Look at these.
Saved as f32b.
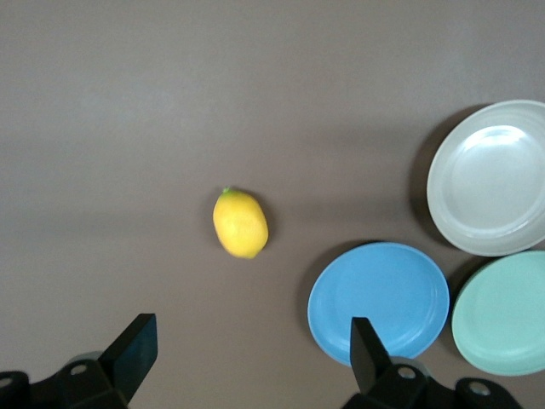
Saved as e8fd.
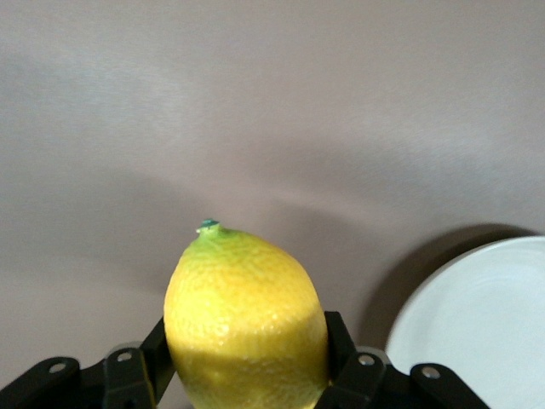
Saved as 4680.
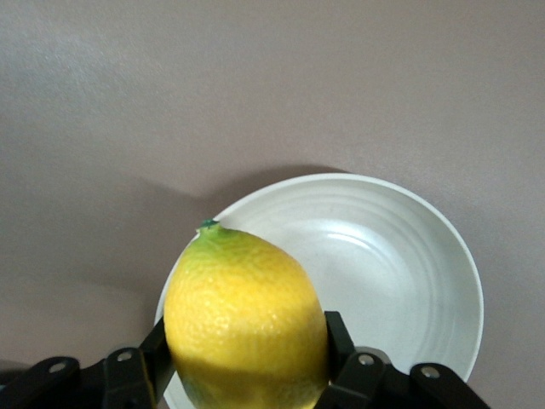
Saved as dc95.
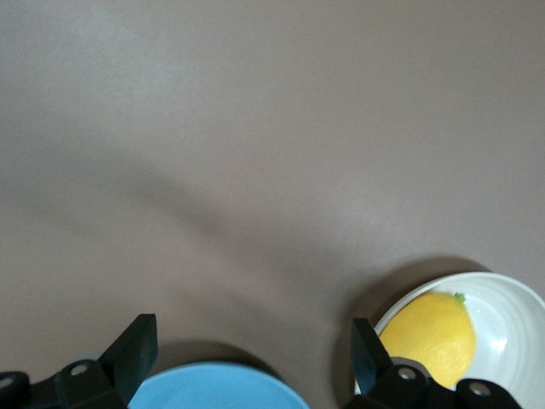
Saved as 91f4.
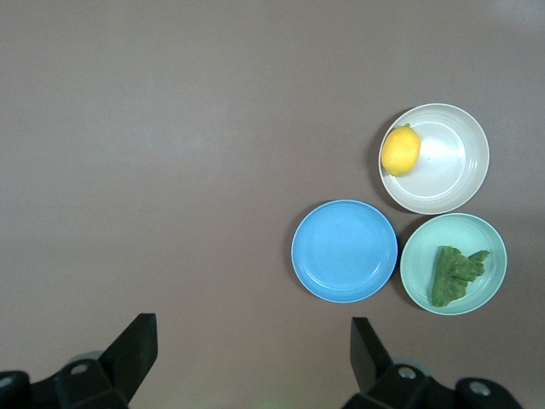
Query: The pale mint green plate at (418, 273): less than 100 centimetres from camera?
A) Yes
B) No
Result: A
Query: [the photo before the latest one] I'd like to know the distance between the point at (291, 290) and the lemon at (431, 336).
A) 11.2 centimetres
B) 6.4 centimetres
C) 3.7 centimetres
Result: A
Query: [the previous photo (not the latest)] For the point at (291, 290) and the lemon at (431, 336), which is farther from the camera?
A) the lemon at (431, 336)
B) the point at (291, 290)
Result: B
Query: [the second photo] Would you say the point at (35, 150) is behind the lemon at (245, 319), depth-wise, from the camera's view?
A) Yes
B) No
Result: A
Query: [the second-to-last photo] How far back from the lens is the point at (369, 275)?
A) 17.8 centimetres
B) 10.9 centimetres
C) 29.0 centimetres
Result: C
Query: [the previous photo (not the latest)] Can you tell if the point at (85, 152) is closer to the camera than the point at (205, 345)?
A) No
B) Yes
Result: B
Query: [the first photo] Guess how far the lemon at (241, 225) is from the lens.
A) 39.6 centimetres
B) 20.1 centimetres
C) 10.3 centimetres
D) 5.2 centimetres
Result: A
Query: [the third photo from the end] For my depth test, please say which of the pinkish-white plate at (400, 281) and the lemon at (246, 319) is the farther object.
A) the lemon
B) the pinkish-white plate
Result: B
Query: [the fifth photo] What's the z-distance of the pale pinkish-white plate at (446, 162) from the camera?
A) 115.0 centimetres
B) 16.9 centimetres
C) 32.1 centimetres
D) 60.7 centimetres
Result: D
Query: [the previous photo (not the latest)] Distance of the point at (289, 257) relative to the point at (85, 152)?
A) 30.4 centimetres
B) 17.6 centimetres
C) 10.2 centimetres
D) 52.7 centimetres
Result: B
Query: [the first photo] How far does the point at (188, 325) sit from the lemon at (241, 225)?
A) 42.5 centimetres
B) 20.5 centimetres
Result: B
